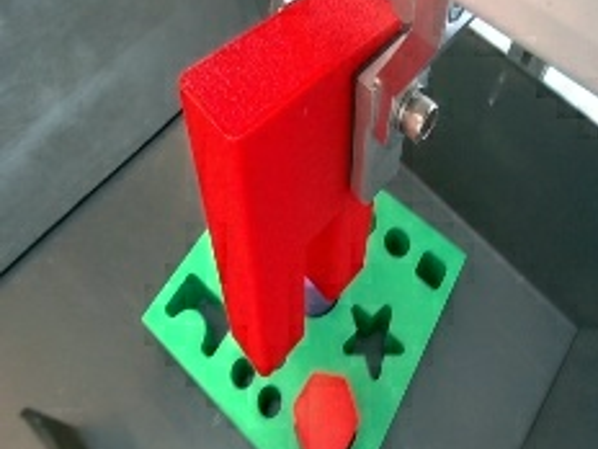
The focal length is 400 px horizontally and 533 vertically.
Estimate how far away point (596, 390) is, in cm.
37.5
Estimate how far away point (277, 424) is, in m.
0.347
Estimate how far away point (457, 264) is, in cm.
40.6
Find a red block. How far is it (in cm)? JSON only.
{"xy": [326, 419], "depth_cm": 30.0}
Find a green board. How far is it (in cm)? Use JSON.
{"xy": [411, 272], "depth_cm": 40.2}
